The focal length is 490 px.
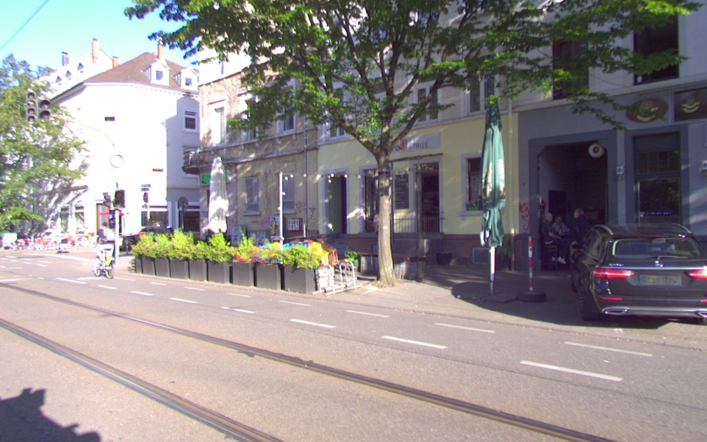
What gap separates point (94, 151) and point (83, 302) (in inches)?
1262

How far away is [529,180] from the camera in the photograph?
1441cm

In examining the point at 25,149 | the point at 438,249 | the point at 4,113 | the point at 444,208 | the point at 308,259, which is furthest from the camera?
the point at 4,113

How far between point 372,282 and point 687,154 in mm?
8199

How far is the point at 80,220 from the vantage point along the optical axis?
40.4 metres

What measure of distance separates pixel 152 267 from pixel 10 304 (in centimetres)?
674

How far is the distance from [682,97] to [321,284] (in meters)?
9.76

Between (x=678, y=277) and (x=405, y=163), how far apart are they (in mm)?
11574

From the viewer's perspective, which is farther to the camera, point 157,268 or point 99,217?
point 99,217

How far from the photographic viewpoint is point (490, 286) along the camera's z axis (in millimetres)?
11427

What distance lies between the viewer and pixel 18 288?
1264cm

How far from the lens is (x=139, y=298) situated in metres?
10.5

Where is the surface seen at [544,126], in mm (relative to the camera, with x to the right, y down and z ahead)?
(5524, -2654, 14031)

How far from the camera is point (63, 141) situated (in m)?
41.4

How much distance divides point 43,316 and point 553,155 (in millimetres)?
13879

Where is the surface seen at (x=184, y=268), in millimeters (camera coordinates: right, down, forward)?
(-5076, 1381, 14971)

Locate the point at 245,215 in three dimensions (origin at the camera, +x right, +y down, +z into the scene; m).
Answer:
(-5.17, -0.27, 23.88)

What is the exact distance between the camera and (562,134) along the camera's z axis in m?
13.7

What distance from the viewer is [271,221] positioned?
72.5 ft

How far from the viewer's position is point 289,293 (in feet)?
37.6

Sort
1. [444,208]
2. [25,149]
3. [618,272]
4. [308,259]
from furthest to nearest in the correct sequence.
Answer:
[25,149], [444,208], [308,259], [618,272]

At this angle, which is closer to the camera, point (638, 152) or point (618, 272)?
point (618, 272)

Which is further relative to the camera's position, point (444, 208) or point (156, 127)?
point (156, 127)
